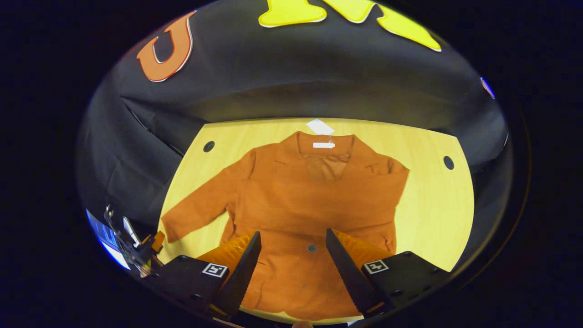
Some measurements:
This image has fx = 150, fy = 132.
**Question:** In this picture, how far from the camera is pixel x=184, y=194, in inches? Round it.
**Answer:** Looks like 17 inches.

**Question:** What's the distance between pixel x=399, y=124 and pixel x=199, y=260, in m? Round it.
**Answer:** 0.60 meters or so.

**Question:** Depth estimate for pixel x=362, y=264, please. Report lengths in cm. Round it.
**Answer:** 7 centimeters.

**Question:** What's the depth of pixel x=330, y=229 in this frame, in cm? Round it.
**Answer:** Maybe 14 centimeters.

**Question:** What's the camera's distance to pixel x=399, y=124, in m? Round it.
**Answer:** It's about 0.39 meters away.

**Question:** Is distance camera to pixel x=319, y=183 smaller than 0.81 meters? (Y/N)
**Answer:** Y

